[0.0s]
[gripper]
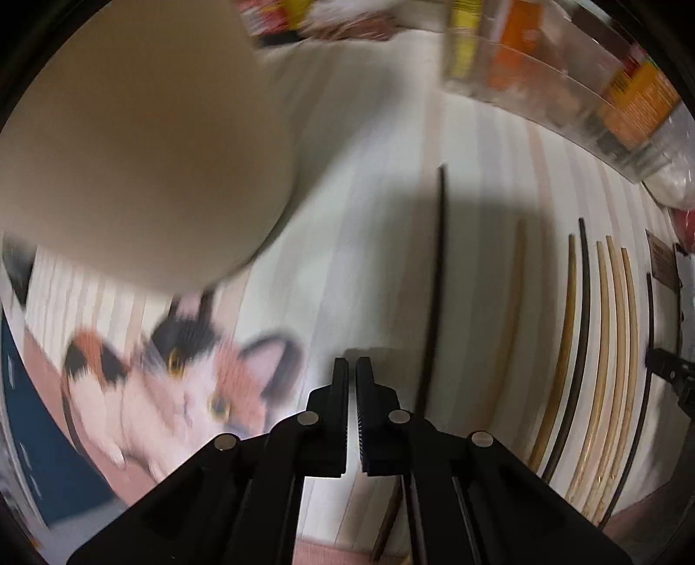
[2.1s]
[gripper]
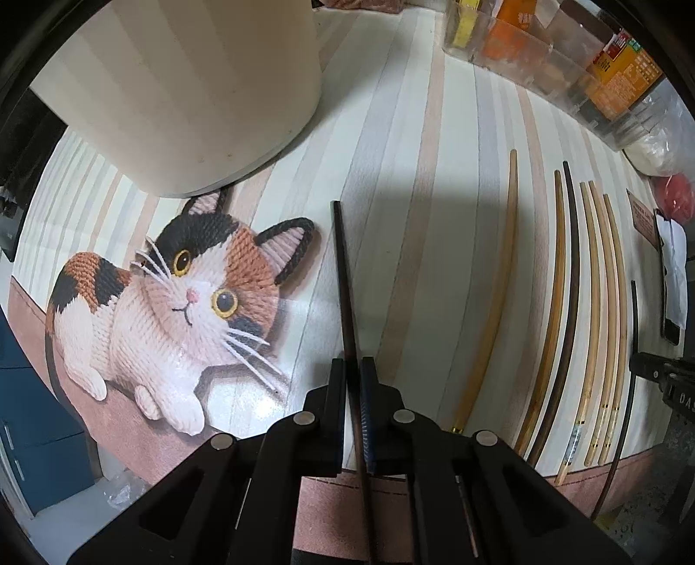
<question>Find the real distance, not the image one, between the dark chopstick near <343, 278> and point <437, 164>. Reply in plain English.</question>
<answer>Roughly 0.091 m in a straight line.</answer>
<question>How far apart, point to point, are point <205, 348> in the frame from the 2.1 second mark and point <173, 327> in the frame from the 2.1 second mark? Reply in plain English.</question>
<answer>approx 0.025 m</answer>
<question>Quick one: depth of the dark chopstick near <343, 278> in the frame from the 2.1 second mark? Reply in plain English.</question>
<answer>It's roughly 0.132 m from the lens.</answer>
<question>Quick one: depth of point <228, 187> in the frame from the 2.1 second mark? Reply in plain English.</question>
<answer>0.140 m, roughly.</answer>
